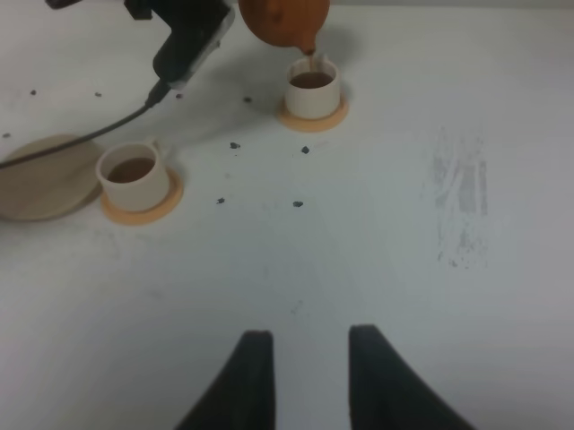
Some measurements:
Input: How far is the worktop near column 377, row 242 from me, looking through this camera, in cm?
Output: 36.8 centimeters
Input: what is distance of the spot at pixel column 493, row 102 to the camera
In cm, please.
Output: 47.5 centimeters
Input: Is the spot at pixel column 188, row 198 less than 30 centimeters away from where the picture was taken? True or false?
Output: false
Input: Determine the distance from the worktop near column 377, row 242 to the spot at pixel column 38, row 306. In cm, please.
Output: 22.3 centimeters
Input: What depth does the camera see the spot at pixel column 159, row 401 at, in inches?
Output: 11.9 inches
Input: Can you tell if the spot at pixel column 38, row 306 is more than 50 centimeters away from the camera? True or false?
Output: false
